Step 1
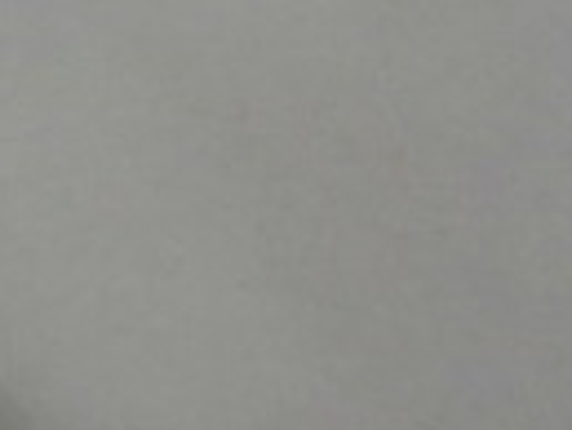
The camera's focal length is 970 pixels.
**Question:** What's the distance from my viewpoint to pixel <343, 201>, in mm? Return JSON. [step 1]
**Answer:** {"estimate_mm": 112}

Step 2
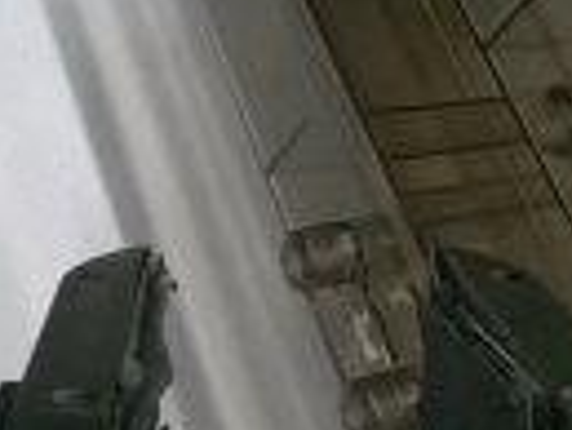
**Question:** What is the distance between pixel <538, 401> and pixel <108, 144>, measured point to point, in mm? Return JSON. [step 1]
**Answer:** {"estimate_mm": 56}

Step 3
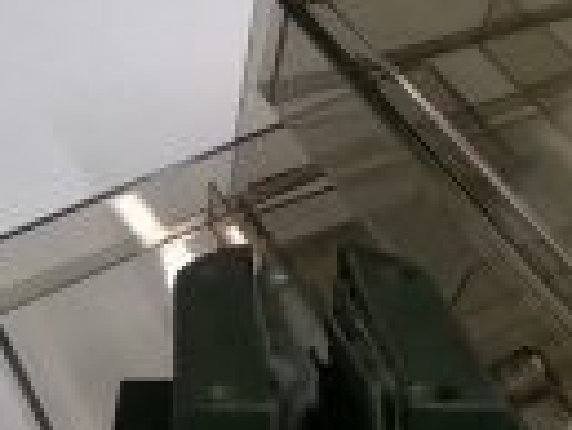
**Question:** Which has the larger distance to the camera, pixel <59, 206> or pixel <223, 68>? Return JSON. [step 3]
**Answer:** {"estimate": "pixel <223, 68>"}

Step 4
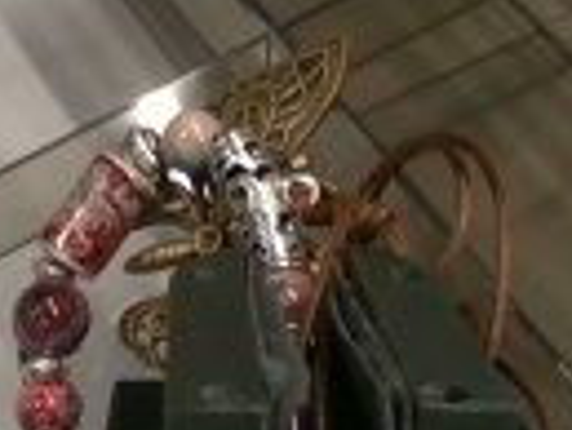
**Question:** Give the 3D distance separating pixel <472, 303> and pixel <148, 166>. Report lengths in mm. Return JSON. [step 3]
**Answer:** {"estimate_mm": 159}

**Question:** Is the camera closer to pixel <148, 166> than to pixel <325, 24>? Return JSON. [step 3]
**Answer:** {"estimate": false}

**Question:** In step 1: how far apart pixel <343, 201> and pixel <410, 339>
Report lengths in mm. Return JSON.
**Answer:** {"estimate_mm": 18}

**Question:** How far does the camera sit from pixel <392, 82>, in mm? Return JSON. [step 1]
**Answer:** {"estimate_mm": 121}

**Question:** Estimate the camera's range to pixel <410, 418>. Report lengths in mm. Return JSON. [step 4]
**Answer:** {"estimate_mm": 76}

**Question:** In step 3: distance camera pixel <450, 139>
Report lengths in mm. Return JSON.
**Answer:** {"estimate_mm": 192}

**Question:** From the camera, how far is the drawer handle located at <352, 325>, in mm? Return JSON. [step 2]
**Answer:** {"estimate_mm": 149}

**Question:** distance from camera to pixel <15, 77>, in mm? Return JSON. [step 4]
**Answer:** {"estimate_mm": 191}

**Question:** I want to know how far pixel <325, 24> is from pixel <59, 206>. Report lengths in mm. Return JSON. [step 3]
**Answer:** {"estimate_mm": 129}

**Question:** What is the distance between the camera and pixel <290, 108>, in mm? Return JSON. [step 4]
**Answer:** {"estimate_mm": 110}

